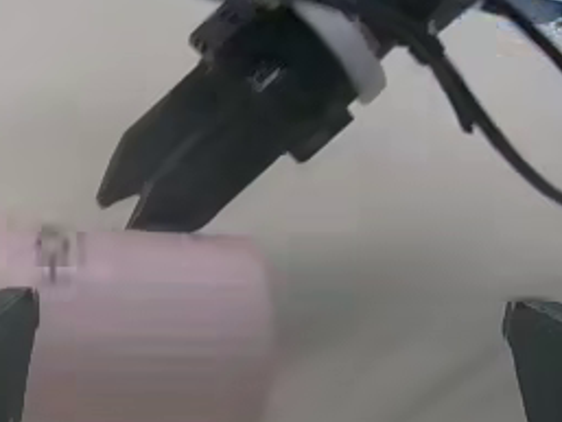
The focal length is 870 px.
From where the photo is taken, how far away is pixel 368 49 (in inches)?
12.46

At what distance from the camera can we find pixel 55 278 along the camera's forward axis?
0.27m

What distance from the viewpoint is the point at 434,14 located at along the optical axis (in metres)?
0.33

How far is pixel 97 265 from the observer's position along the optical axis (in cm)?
27.6

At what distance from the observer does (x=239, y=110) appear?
0.31 m

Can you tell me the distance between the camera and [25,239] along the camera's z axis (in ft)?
0.91
